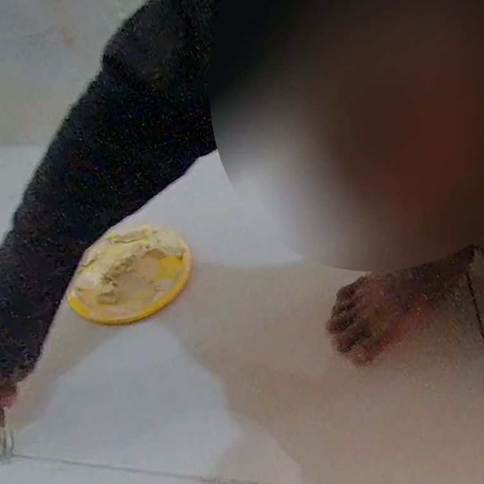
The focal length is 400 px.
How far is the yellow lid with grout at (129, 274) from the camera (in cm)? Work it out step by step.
Edge pixels: (74, 276), (190, 276)
Physical span ≈ 18.6 cm
Span in pixels = 190 - 74 = 116 px
Distance = focal length * physical span / span in pixels = 400 * 18.6 / 116 = 64.1 cm
